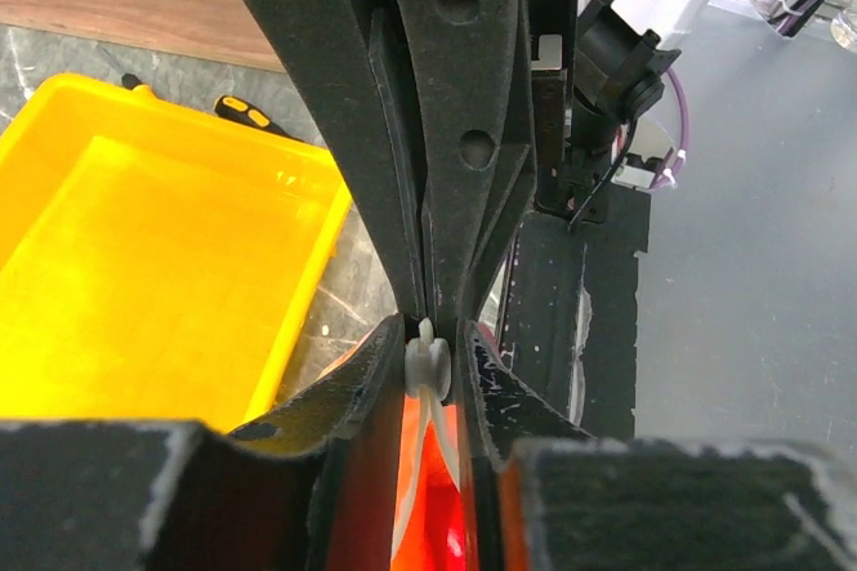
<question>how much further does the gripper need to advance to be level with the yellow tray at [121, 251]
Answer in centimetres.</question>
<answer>19.8 cm</answer>
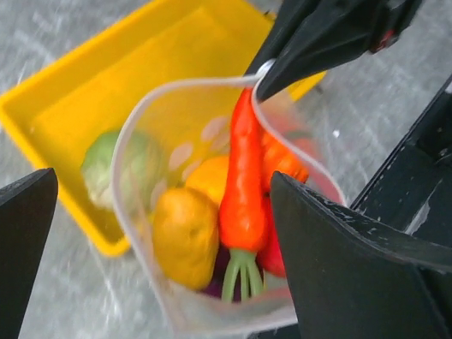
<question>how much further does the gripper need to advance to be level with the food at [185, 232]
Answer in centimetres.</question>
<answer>4.6 cm</answer>
